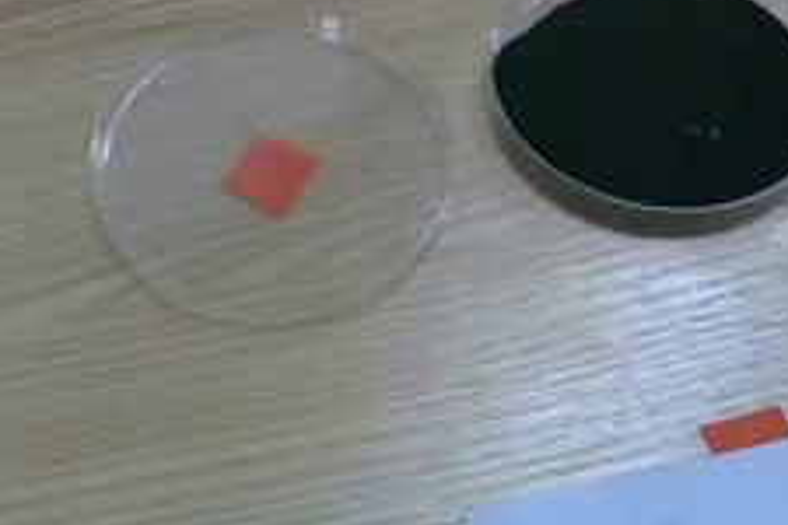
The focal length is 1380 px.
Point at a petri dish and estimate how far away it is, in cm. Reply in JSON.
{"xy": [274, 166], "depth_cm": 35.5}
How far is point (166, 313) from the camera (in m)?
0.337
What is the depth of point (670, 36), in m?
0.363
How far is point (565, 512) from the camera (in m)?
0.306
